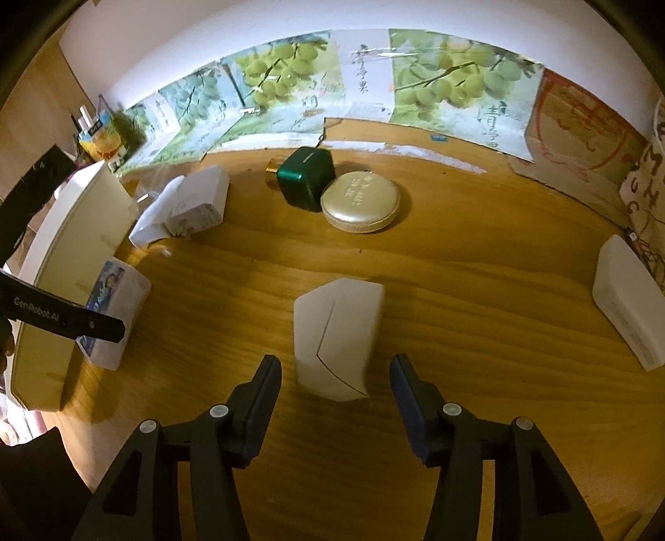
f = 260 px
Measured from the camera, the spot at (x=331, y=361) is one hundred twenty-two millimetres away.
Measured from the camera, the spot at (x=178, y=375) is one hundred forty-four millimetres away.
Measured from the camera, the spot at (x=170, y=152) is two hundred eighty-eight millimetres away.
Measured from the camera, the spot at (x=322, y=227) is one hundred seventy-three millimetres away.
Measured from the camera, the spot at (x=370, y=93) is two hundred twenty-three millimetres away.
